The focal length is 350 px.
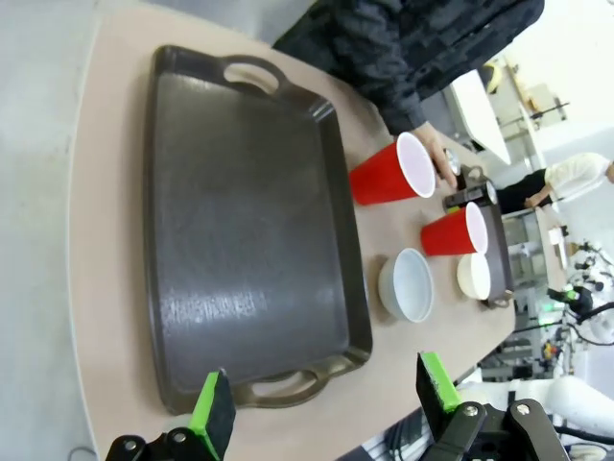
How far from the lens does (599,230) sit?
249.3cm

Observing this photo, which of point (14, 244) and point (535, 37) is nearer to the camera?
point (14, 244)

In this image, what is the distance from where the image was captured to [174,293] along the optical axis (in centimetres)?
32.0

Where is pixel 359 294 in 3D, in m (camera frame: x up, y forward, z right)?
(-0.075, 0.455, 0.080)

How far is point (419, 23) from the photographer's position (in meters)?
0.516

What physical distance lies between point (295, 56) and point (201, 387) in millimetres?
582

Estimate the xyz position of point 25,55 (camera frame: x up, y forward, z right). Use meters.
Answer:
(0.606, 0.775, -0.909)

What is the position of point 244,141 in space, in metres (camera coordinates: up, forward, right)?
(0.119, 0.415, -0.068)

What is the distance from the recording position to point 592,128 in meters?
2.909

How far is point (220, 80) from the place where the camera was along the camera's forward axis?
1.327 ft

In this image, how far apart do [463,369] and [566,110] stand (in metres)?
4.300

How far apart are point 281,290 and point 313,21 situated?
49.2 centimetres

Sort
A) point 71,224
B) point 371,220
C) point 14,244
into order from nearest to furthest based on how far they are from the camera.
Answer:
point 71,224 < point 371,220 < point 14,244

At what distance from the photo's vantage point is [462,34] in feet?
1.692

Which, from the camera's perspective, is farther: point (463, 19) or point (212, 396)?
point (463, 19)

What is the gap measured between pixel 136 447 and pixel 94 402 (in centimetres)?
23.2

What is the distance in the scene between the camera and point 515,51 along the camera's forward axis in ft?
10.969

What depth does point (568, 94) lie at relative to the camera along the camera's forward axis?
10.194 feet

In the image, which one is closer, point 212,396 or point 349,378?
point 212,396

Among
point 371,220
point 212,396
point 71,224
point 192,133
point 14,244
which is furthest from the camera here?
point 14,244

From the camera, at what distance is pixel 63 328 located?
2.532ft

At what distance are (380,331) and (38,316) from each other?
85.7cm

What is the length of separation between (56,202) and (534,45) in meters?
4.856
